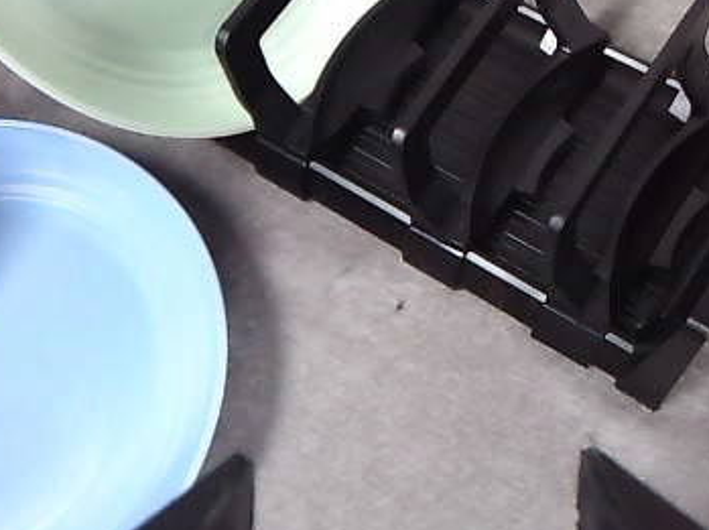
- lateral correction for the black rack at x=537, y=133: right
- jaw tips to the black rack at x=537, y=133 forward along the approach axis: 9 inches
